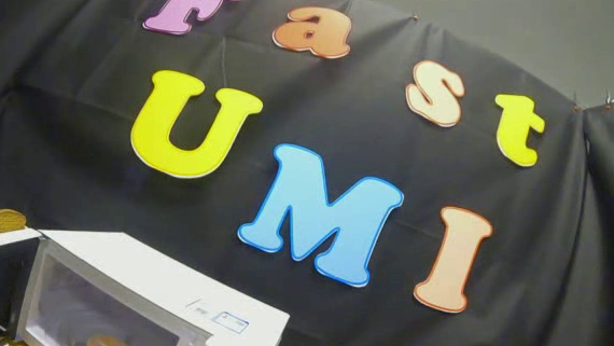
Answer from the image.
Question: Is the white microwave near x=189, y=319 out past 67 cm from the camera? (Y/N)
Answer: N.

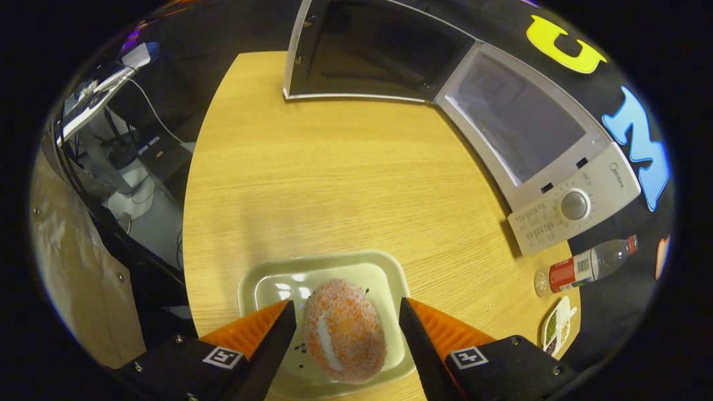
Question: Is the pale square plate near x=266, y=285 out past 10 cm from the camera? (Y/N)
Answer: Y.

